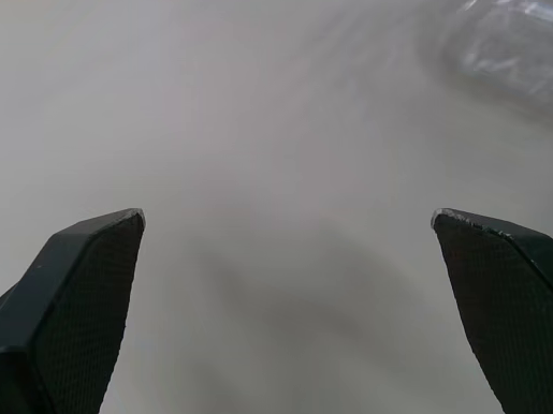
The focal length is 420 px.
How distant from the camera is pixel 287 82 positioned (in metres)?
0.28

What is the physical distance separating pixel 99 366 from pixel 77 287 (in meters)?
0.02

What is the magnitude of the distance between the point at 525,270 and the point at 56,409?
0.250ft

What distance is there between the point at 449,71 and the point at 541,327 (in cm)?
27.4

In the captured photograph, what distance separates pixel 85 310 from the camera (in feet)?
0.22

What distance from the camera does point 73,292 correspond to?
63 millimetres

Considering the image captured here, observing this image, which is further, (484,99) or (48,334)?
(484,99)

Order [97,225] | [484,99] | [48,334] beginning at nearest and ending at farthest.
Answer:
[48,334]
[97,225]
[484,99]

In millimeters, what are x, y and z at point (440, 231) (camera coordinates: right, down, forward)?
(38, 6, 101)

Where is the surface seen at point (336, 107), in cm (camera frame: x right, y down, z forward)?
(3.8, -6.4, 27.1)

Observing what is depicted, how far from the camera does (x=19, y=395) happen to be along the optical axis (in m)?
0.06

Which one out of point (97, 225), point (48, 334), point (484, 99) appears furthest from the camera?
point (484, 99)

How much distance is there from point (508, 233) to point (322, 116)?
0.20 metres

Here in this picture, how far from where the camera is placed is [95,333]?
7.1 cm

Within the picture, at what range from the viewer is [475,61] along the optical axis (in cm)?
31.2

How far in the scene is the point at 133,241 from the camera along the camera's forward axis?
92 millimetres

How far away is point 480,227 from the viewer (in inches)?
3.37

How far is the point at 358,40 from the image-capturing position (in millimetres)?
313

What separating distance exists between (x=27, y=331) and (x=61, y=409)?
15 mm

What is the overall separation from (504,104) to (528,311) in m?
0.26

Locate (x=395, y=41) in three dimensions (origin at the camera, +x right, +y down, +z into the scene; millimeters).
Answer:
(89, -124, 314)

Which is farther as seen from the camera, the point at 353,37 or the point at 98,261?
the point at 353,37

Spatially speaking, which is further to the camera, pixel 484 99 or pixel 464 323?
pixel 484 99
